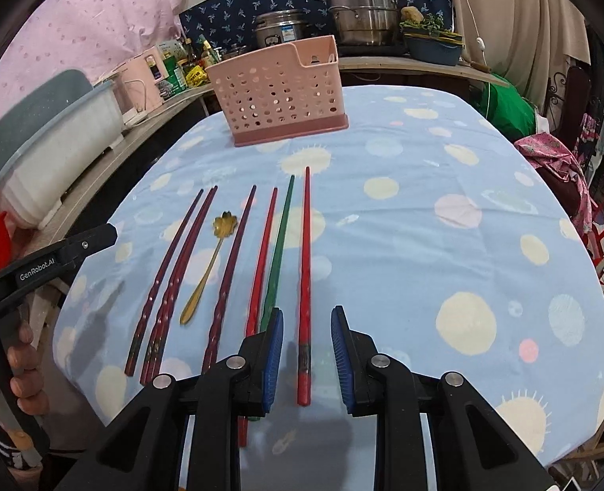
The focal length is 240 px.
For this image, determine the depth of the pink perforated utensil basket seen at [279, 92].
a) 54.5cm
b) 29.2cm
b
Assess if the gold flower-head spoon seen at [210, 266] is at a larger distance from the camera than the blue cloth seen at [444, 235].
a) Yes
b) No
a
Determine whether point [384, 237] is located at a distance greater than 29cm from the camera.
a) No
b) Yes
a
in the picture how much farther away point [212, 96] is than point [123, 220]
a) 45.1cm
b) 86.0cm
a
